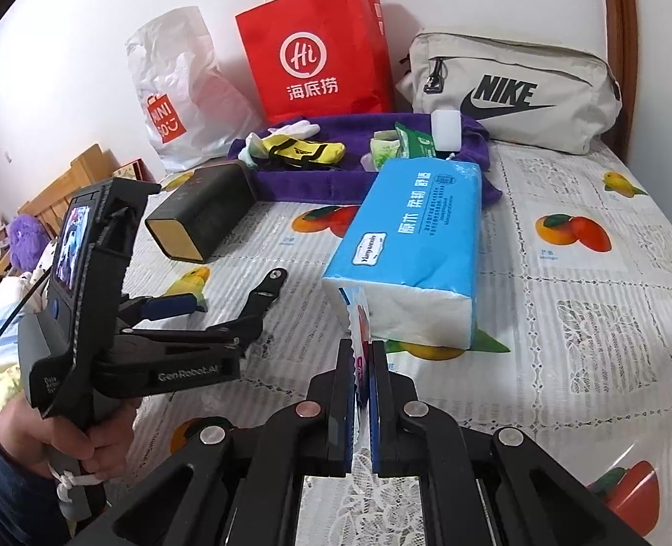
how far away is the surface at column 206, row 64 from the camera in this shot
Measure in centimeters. ~43.0 centimeters
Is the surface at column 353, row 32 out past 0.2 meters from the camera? yes
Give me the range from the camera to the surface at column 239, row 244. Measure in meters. ~0.327 meters
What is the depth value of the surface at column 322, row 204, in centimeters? ~34.2 centimeters
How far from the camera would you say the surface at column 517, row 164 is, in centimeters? ~32.5 centimeters
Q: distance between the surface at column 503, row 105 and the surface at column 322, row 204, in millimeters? ~302 millimeters
